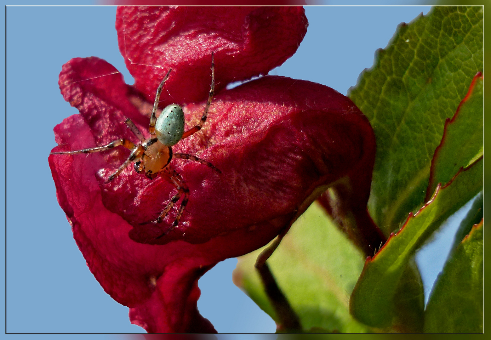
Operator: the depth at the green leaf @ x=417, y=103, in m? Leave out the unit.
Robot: 0.06
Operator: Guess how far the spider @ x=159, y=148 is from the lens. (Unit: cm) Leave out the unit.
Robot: 6
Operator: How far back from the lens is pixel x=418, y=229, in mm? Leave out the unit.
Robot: 59
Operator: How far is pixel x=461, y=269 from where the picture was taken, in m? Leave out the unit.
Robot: 0.06
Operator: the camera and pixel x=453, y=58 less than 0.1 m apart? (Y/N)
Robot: Y
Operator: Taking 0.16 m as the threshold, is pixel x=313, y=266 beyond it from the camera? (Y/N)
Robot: N
